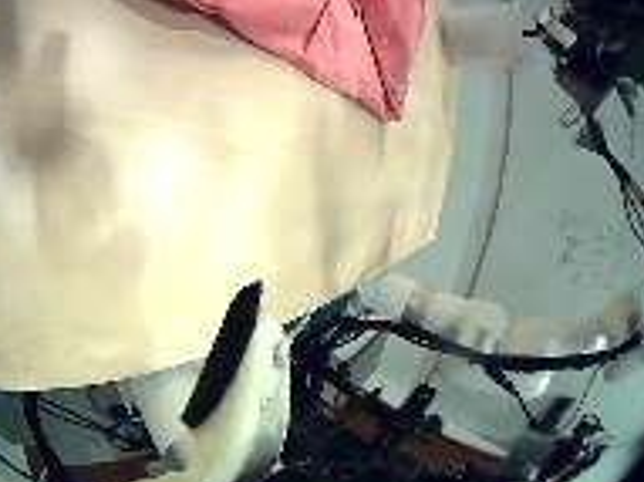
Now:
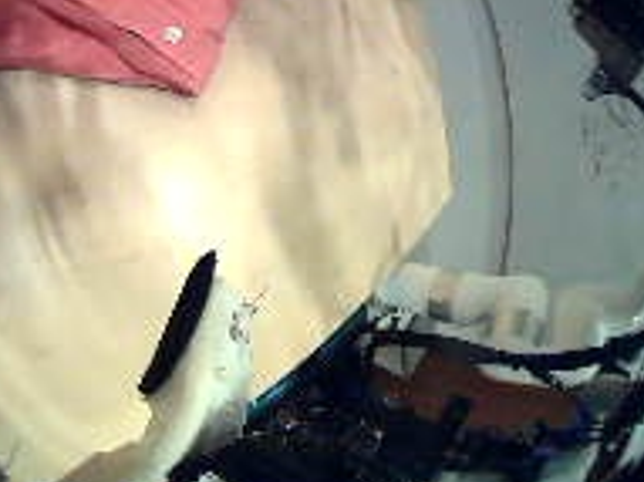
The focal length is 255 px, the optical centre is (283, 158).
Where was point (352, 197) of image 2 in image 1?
[378, 191]
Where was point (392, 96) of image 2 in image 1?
[422, 131]
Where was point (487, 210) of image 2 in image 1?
[455, 271]
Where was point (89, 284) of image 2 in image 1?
[208, 157]
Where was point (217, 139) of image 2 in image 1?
[325, 99]
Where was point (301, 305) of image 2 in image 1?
[322, 259]
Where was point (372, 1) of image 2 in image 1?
[430, 56]
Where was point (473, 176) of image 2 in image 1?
[452, 237]
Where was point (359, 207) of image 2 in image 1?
[379, 202]
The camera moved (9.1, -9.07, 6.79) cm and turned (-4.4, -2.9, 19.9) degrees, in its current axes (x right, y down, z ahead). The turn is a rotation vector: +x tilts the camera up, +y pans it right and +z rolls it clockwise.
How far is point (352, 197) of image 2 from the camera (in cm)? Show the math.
Match in image 1: (378, 191)
Lens distortion: small
Without the rotation = (378, 191) rotated by (4.4, 2.9, -19.9) degrees = (395, 135)
Shift in y = 135 − 197 = -62 px
Pixels from centre = 135 − 158 = -23 px
Depth = (focal length × move down − pixels from centre × move ahead) ÷ shift = (255 × (-9.07) − (-23) × 6.79) ÷ (-62) = (-2312.85 − (-156.17)) ÷ (-62) = -2156.68 ÷ (-62) = 34.8 cm
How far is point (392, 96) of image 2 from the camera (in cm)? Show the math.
Match in image 1: (422, 131)
Lens distortion: too large to triangulate
Depth ≈ 42.4 cm
